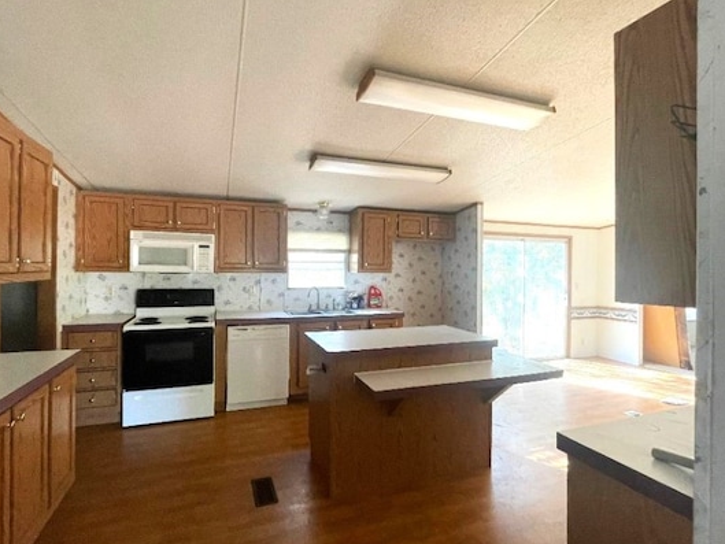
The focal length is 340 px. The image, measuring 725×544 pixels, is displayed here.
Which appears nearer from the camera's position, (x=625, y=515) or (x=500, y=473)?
(x=625, y=515)

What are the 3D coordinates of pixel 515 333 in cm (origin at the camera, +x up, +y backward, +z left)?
(-100, -572, -247)

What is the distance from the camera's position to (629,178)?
2.78ft

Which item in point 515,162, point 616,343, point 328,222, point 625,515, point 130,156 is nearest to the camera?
point 625,515

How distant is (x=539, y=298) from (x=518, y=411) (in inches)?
112

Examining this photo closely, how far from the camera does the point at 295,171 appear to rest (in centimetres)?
294

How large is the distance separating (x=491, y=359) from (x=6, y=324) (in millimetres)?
3833

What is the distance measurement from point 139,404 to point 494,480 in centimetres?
301

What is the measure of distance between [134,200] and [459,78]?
327 cm

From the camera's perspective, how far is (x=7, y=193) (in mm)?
1496

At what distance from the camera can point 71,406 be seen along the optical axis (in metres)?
2.05

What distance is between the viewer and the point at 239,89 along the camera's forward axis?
1.65m

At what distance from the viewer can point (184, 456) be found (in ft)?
8.21

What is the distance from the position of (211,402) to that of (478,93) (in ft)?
11.0

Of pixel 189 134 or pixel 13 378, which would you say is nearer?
pixel 13 378

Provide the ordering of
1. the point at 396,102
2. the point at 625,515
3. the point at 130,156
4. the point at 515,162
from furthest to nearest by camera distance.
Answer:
the point at 515,162
the point at 130,156
the point at 396,102
the point at 625,515

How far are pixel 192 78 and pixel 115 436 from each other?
2940 millimetres

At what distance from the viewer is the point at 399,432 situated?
7.49 feet

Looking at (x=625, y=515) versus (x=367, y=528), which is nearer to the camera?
(x=625, y=515)

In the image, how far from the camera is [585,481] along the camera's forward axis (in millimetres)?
1037

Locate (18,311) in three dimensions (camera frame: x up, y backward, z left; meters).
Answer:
(-0.34, -2.65, 2.93)

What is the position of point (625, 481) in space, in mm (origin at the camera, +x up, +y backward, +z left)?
(-543, -934, -676)

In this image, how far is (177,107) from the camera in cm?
178
